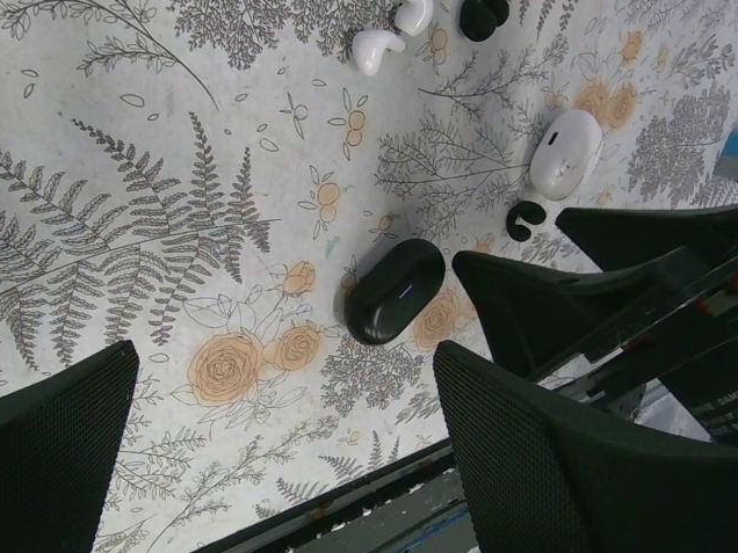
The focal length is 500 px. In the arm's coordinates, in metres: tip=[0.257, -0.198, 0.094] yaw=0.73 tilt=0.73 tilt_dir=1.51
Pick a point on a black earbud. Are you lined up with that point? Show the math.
Black earbud: pixel (526, 209)
Spot straight below the gripper: (184, 264)
Error right in the picture ≈ 0.226 m
Error up in the picture ≈ -0.001 m
Picture right, in the arm's axes = (cos(yaw), sin(yaw)) = (cos(0.73), sin(0.73)) = (0.745, 0.667)
Picture up, in the arm's axes = (-sin(yaw), cos(yaw)) = (-0.667, 0.745)
Move = error right · picture right + error up · picture up = 0.226 · (0.745, 0.667) + (-0.001) · (-0.667, 0.745) = (0.169, 0.150) m
Goal = tip + move = (0.257, -0.198) + (0.169, 0.150) = (0.426, -0.048) m
Length of the move = √(0.169² + 0.150²) = 0.226 m
Lined up (within 0.02 m)? 0.226 ≥ 0.02, so no
